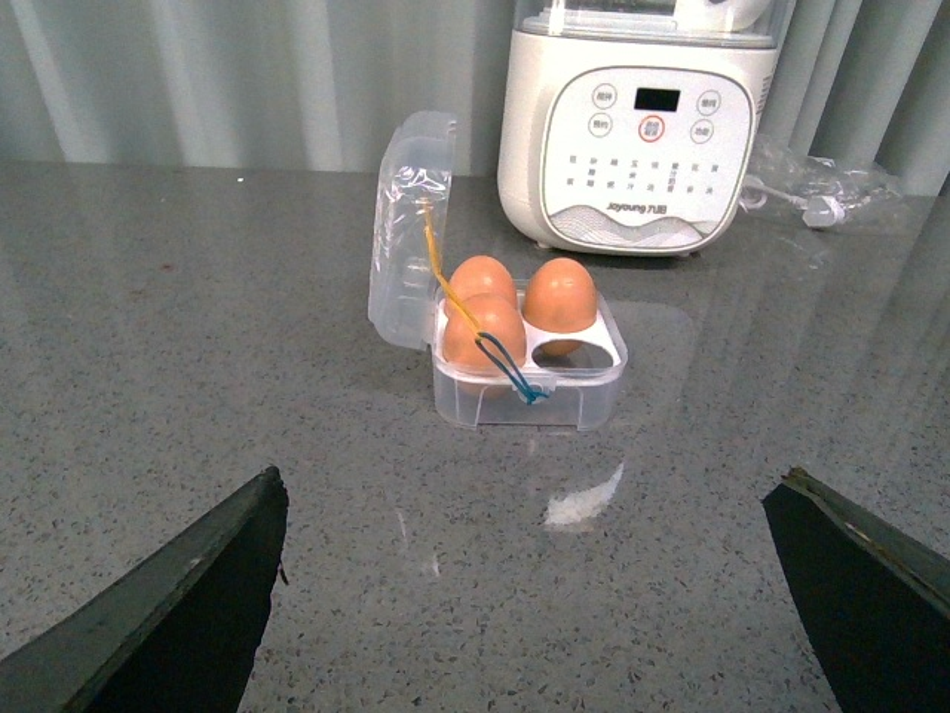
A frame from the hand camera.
(1) Robot, how far forward along the gripper's axis is the top egg at (480,275) from your fingertips, in cm? A rough figure will do. Answer in JSON.
Solution: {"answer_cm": 23}
